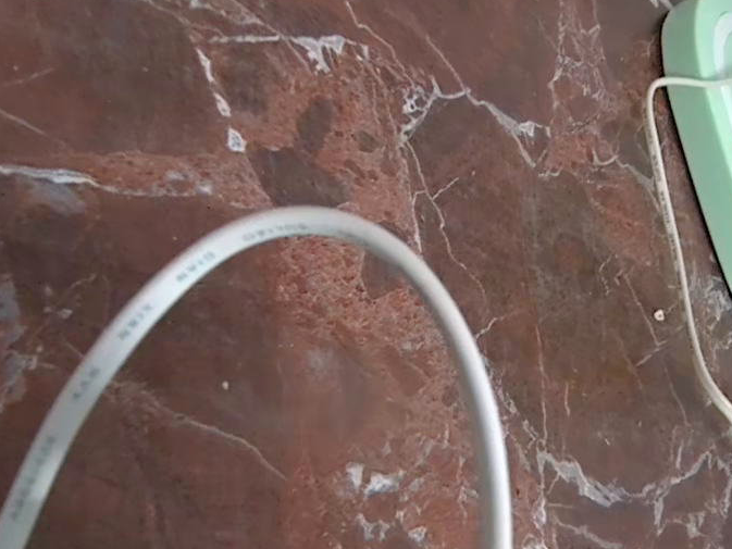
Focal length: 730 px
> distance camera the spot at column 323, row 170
8.4 inches
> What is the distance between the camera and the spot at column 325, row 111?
8.7 inches
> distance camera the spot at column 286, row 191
8.0 inches
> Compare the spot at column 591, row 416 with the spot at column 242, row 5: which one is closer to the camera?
the spot at column 242, row 5
